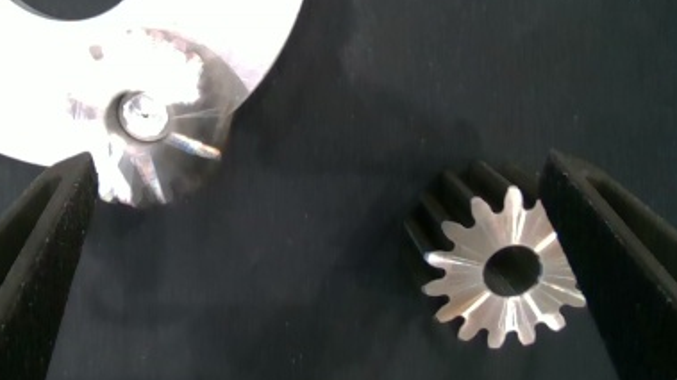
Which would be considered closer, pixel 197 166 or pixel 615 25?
pixel 197 166

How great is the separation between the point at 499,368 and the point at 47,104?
0.575ft

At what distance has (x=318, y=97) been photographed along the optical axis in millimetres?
177

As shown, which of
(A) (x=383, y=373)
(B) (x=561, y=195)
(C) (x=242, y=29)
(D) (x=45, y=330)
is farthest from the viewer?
(A) (x=383, y=373)

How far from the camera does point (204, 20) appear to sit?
0.16 m

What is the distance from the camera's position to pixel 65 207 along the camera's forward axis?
100 mm

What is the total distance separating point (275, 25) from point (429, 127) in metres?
0.06

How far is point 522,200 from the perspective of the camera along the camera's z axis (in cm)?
17.0

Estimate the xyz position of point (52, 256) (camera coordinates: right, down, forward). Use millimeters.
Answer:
(-49, 11, 94)

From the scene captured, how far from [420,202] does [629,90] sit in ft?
0.23

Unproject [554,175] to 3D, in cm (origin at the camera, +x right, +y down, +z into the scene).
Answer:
(4.4, -0.3, 12.7)

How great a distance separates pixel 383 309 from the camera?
0.20 metres

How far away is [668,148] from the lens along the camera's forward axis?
0.637 ft

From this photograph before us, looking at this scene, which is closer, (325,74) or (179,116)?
(179,116)

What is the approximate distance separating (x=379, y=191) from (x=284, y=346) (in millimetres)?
64

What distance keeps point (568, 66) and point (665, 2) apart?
3.1 centimetres

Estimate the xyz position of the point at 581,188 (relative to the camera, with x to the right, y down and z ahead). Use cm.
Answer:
(4.5, 0.0, 11.6)

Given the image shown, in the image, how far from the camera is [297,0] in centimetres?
16.3

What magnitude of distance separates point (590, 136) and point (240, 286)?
12.1cm

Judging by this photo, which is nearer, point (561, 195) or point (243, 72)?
point (561, 195)

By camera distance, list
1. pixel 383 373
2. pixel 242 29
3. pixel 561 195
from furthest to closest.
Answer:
pixel 383 373 → pixel 242 29 → pixel 561 195

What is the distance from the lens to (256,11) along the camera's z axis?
162mm

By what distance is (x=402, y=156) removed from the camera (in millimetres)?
185
